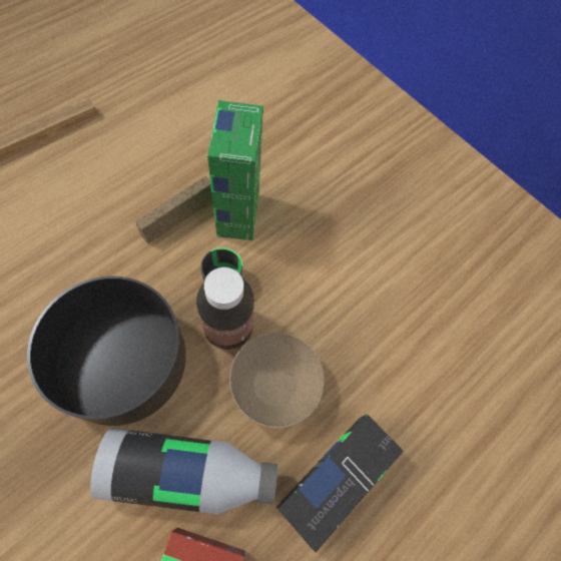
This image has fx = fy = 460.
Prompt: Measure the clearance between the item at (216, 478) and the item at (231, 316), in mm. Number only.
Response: 84

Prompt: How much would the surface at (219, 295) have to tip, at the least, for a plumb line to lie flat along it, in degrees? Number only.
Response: 90

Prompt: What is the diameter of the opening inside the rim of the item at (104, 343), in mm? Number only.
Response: 115

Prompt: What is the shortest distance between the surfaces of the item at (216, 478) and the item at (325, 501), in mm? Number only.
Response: 5

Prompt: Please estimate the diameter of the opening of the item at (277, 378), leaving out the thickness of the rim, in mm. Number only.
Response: 80

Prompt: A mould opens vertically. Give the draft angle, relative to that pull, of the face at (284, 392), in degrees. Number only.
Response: 90

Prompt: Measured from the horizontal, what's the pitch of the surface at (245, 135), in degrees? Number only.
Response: 0

